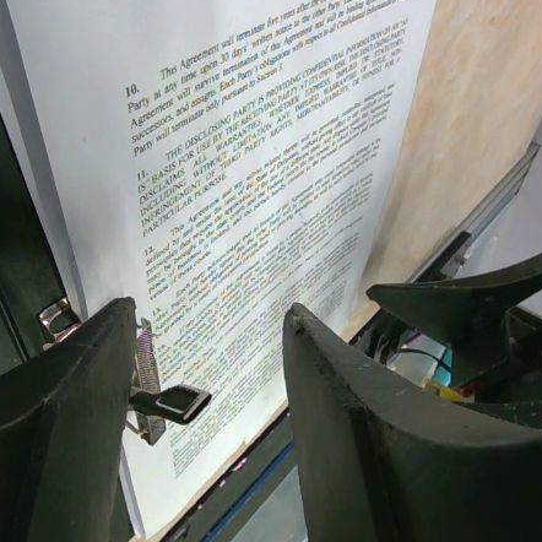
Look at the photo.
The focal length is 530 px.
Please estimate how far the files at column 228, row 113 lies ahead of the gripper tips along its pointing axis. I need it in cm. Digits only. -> 6.4
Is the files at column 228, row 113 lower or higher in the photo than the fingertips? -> higher
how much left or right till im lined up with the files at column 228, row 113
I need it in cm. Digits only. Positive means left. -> -0.8
